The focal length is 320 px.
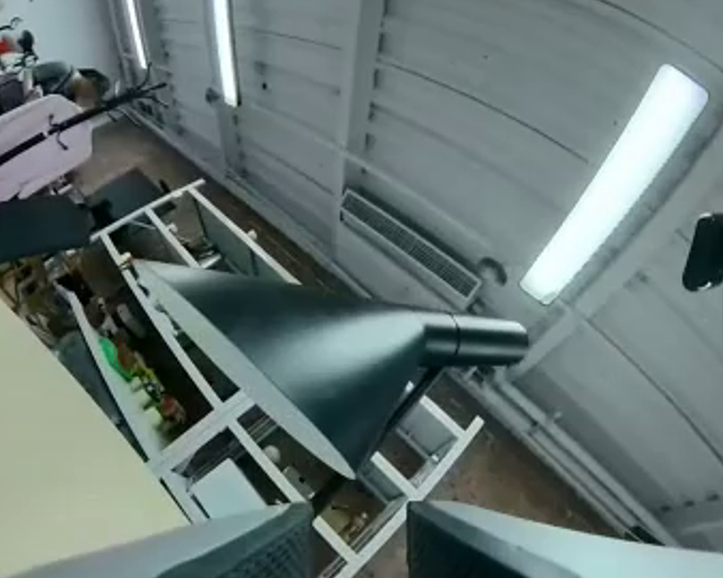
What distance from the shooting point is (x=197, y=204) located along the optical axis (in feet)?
8.686

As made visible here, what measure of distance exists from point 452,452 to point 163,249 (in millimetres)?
2925

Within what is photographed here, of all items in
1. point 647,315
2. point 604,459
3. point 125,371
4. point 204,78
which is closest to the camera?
point 647,315

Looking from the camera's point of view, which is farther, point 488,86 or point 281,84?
point 281,84

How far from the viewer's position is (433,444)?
6.004 feet

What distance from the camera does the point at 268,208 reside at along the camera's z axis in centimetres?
336.3

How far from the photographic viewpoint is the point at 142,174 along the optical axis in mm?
3161

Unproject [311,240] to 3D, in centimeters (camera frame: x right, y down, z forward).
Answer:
(-47.2, -46.3, 306.5)

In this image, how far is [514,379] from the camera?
2179mm

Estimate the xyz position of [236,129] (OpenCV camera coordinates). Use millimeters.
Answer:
(-1435, -1917, 3572)

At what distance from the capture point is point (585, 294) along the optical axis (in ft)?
5.047

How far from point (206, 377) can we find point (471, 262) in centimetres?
186.8

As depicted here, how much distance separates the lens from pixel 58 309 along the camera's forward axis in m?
1.907

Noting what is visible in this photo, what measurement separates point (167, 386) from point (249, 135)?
9.405 ft

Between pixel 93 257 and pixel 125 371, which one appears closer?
pixel 125 371

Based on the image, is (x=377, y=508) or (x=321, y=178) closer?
(x=377, y=508)

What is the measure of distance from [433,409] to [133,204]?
3.332m

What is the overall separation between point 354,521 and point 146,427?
50.52 inches

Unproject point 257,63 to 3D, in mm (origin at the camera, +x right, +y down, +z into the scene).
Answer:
(-930, -2147, 2727)

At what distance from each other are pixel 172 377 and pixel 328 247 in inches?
72.03

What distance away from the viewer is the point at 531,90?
1.446 meters

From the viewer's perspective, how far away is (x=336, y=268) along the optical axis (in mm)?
2863

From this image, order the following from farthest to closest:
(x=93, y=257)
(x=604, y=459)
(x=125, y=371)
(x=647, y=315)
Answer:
(x=93, y=257)
(x=604, y=459)
(x=125, y=371)
(x=647, y=315)
